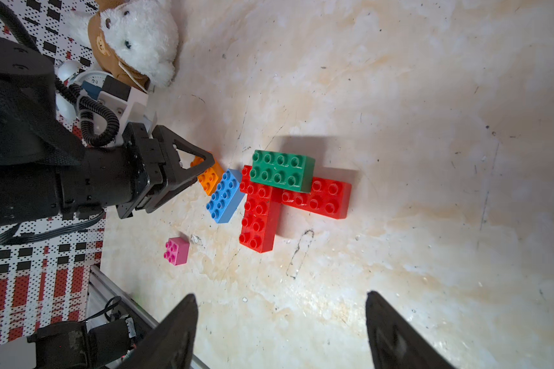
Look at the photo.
Operator: In standard pixel coordinates, does the pink square brick at pixel (177,246) have a larger x-coordinate than the green brick at pixel (284,171)?
A. yes B. no
Robot: B
Operator: Suppose a sound pulse were emitted from the camera. Which would it hit later, the orange brick at pixel (209,179) or the green brick at pixel (284,171)?
A. the green brick B. the orange brick
Robot: B
Operator: To close the horizontal gap between the orange brick at pixel (209,179) and the gripper by moving only the gripper, should it be shifted right or left?
A. right B. left
Robot: B
Operator: For which would a laser rangefinder at the camera measure a longer light flight time: the pink square brick at pixel (177,246) or the green brick at pixel (284,171)?
A. the green brick B. the pink square brick
Robot: B
Operator: Horizontally in the camera view, the space between the pink square brick at pixel (177,246) and the green brick at pixel (284,171) lies on which side of the pink square brick at pixel (177,246), right or left?
A. left B. right
Robot: B
